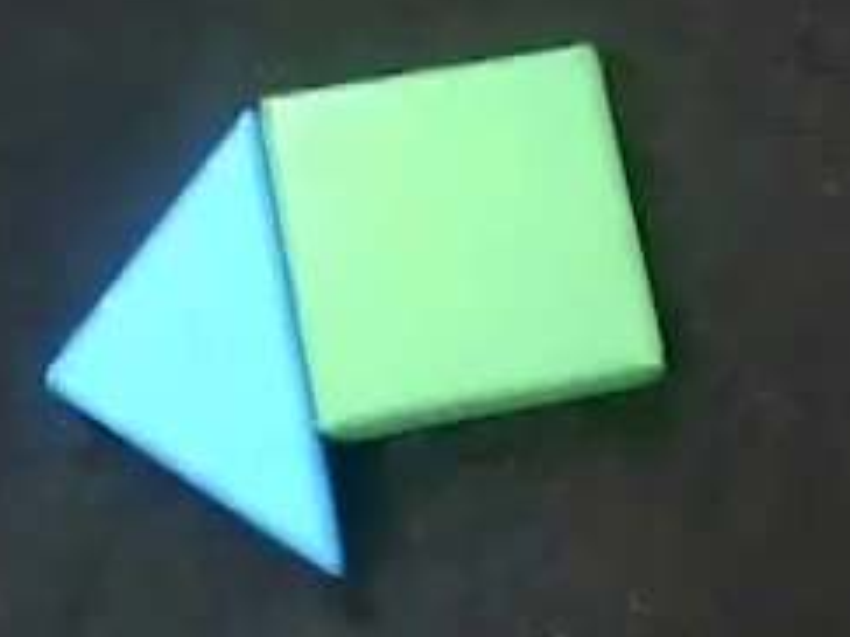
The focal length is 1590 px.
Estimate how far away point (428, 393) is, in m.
0.16
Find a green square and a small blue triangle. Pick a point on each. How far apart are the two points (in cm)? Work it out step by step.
Green square: at (456, 239), depth ≈ 16.1 cm
Small blue triangle: at (211, 379), depth ≈ 15.7 cm
Difference across the image ≈ 2.8 cm
Depth difference = 16.1 - 15.7 = 0.4 cm
Straight-line distance = √(difference across the image² + depth difference²) = √(2.8² + 0.4²) = 2.8 cm
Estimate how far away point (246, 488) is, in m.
0.15
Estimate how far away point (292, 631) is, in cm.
16.1
